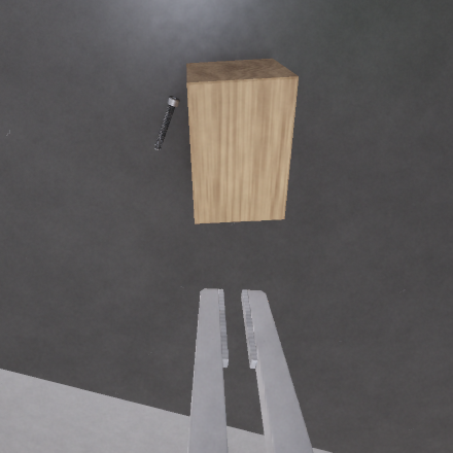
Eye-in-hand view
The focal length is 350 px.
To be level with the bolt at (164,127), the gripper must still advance 175 millimetres.
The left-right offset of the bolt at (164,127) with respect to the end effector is 41 millimetres left.
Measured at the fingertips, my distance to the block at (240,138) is 115 millimetres.
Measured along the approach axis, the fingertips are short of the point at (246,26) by 187 millimetres.
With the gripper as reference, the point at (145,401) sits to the left.
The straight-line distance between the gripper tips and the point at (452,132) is 273 millimetres.
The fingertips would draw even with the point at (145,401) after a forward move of 166 millimetres.
